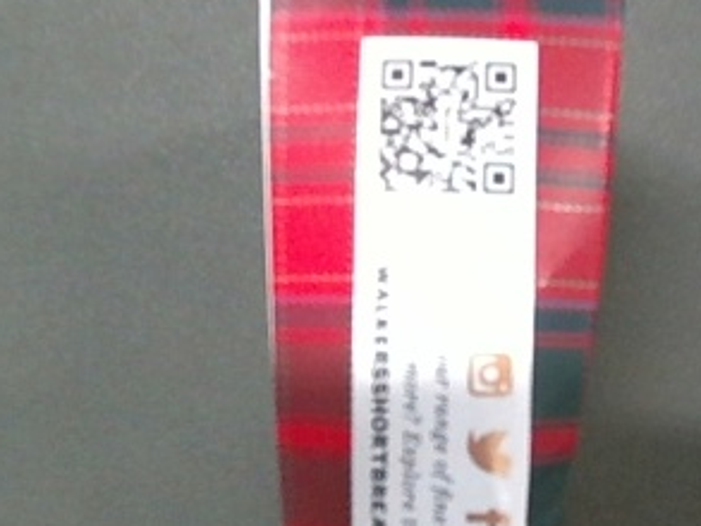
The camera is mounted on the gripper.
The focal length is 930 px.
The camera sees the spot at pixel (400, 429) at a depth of 10 cm.
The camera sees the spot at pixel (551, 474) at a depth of 9 cm.
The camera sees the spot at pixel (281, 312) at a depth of 10 cm.
